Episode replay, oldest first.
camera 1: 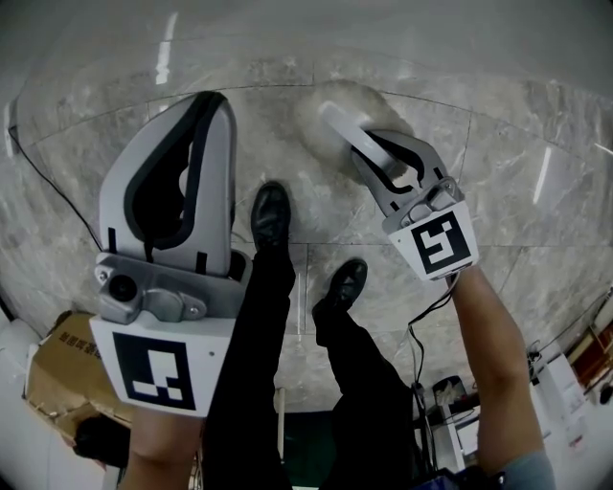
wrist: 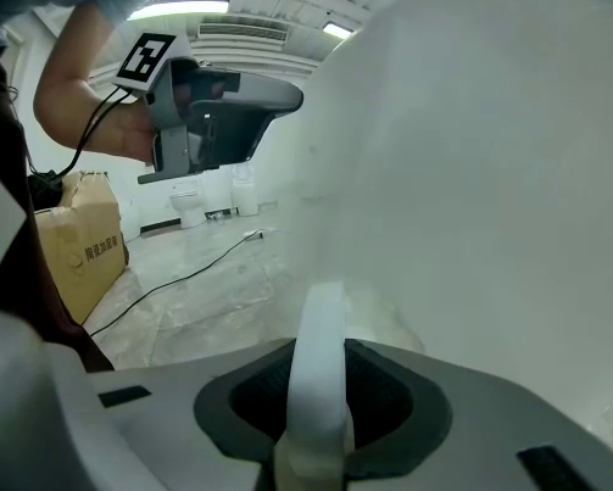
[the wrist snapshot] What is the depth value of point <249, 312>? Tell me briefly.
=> I'd estimate 20.8 in.
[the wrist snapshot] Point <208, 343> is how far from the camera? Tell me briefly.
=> The depth is 16.0 in.
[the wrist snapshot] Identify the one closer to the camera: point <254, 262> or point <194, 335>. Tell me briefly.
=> Closer: point <194, 335>
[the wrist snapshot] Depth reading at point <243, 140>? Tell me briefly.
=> 7.9 in from the camera.
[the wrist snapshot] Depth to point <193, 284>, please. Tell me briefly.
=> I'd say 27.5 in.
